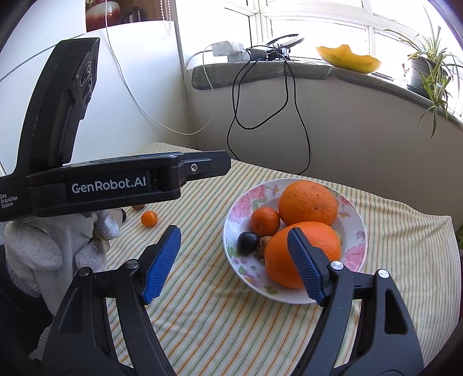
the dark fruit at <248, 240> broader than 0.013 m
Yep
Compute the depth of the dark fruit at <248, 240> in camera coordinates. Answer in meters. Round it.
0.18 m
